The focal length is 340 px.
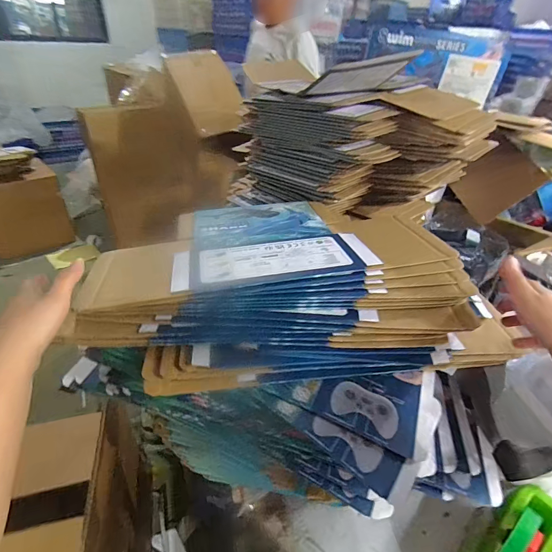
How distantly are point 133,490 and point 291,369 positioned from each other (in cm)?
76.7

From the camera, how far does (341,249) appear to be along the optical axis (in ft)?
1.45

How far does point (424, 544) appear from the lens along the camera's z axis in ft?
1.57

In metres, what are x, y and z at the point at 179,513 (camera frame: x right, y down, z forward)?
(-0.311, 0.764, 1.106)

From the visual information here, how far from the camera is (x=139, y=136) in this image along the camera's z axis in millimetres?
1989

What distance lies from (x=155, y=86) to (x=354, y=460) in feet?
7.70

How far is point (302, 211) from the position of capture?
57.4cm

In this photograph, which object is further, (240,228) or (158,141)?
(158,141)

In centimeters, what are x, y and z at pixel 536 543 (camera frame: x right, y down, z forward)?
(30.8, 31.7, 40.6)

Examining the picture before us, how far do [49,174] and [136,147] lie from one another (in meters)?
0.66

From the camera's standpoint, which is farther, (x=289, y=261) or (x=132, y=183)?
(x=132, y=183)

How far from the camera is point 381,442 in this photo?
1.188 ft

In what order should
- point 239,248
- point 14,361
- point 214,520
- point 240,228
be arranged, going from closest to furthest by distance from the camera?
point 14,361 < point 239,248 < point 240,228 < point 214,520

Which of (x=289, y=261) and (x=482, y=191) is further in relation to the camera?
(x=482, y=191)

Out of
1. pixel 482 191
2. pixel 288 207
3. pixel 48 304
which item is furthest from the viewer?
pixel 482 191

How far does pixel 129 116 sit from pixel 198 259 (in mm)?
1880

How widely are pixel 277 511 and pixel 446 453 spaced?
25.8 centimetres

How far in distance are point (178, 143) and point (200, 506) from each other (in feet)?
6.07

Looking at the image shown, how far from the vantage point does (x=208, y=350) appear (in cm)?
39.6

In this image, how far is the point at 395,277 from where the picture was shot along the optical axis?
399mm

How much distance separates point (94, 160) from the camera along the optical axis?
2021 millimetres

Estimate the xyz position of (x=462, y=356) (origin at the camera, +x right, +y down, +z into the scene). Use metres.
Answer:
(0.236, 0.101, 0.433)

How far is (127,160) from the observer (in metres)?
2.05
